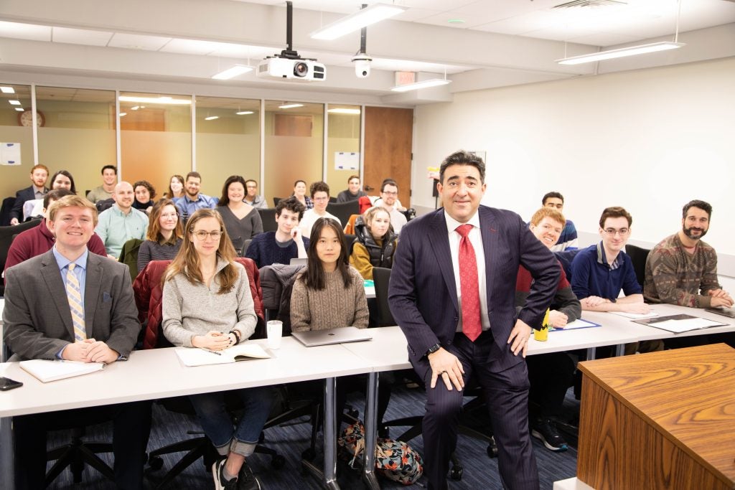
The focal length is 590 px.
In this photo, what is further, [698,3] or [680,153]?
[680,153]

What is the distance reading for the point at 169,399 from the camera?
2639mm

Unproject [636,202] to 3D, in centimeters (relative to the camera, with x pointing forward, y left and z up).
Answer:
(679, -307, 48)

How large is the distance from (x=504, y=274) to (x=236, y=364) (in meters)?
1.20

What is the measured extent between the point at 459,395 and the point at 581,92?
608cm

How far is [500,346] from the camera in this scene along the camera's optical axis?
2527 mm

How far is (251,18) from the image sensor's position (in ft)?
18.4

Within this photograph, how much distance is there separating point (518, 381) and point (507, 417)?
0.51 ft

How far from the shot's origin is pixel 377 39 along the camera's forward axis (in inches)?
241

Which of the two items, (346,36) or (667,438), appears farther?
(346,36)

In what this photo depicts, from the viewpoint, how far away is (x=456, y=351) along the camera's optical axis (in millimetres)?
2586

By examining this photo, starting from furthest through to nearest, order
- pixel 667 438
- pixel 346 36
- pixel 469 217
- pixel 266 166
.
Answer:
pixel 266 166 → pixel 346 36 → pixel 469 217 → pixel 667 438

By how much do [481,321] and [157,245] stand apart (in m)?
2.46

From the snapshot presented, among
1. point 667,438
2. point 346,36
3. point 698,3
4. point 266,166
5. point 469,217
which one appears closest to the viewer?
point 667,438

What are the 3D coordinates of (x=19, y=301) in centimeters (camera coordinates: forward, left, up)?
(239, 140, -23)

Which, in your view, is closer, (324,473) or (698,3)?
(324,473)

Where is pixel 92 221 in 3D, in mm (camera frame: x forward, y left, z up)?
(2594, 1199, 103)

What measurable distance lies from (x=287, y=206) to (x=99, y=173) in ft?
20.0

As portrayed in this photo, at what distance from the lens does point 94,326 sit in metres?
2.53

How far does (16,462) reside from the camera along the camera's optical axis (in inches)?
91.2

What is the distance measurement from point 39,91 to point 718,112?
8.81 metres

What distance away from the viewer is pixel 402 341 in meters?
2.93

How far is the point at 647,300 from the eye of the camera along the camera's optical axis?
4113mm
